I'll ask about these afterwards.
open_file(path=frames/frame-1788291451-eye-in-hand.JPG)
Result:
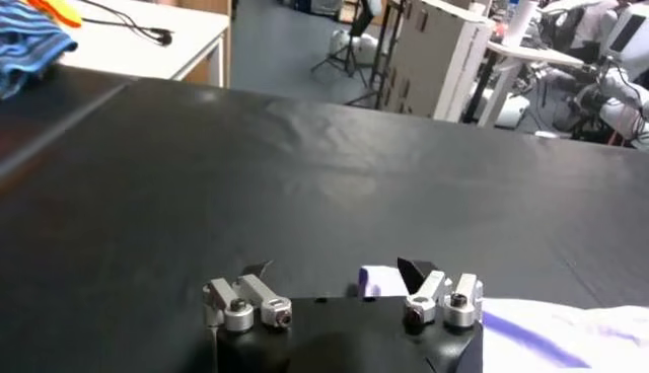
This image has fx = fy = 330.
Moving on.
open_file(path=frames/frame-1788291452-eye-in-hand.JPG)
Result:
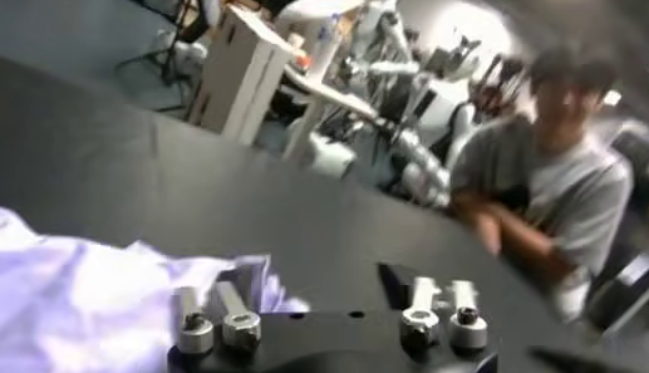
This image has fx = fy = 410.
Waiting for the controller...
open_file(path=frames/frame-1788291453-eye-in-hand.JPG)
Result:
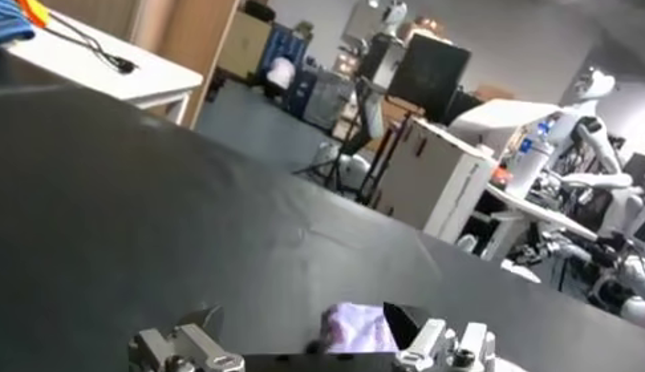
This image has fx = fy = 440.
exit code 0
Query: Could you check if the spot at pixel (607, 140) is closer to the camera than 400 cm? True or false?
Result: True
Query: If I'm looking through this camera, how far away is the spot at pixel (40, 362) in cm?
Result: About 18.3 cm from the camera.
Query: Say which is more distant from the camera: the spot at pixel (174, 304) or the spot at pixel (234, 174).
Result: The spot at pixel (234, 174) sits farther back.
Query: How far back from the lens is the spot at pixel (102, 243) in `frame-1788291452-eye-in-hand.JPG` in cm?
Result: 31.7 cm or so.
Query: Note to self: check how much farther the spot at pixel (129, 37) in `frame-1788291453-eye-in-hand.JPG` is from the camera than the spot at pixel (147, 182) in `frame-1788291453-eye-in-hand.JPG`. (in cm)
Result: The gap is 133.7 cm.
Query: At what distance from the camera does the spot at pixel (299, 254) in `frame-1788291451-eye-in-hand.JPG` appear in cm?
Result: 28.1 cm from the camera.
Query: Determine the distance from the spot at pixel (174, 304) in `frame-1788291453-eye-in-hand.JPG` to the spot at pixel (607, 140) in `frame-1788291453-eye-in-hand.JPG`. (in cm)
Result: roughly 290.0 cm
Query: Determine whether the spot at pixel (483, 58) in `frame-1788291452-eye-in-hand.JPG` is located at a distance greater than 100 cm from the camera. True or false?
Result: True
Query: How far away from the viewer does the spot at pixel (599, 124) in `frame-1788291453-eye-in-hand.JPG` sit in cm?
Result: Close to 261.9 cm.
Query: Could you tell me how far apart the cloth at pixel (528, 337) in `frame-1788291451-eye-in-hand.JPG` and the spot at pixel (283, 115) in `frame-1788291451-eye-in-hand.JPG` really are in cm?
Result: The distance is about 38.9 cm.
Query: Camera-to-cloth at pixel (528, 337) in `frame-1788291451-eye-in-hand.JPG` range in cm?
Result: I'd estimate 22.7 cm.
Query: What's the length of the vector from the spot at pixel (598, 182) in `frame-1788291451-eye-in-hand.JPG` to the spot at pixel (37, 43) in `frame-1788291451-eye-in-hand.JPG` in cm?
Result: approx 80.0 cm
